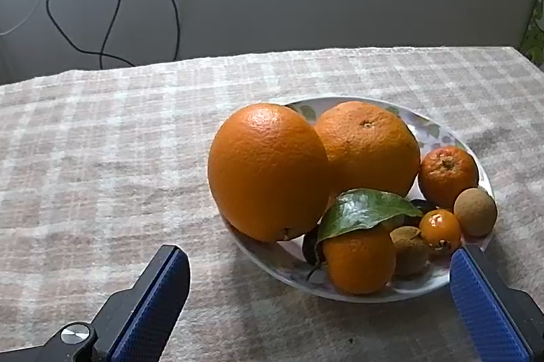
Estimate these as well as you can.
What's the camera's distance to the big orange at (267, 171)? 18.8 centimeters
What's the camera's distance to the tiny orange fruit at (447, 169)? 24.2 centimeters
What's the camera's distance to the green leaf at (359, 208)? 19.4 centimeters
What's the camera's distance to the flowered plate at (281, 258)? 21.4 centimeters
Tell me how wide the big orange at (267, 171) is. 6.1 centimeters
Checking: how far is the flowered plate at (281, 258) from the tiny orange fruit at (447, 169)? 11.3 centimeters
